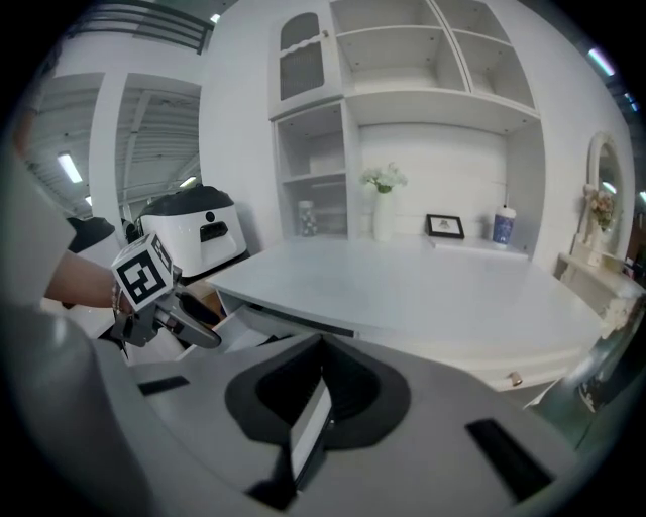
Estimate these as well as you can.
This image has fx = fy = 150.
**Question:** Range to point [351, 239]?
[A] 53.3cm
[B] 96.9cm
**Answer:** A

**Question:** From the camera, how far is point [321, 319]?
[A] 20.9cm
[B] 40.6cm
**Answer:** A

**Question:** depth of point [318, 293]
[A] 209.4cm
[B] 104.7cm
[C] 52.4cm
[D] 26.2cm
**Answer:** D

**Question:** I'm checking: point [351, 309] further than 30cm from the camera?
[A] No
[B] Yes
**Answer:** A

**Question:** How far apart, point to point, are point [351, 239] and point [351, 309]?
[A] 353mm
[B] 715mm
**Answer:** A

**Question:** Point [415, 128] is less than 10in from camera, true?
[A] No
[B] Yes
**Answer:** A

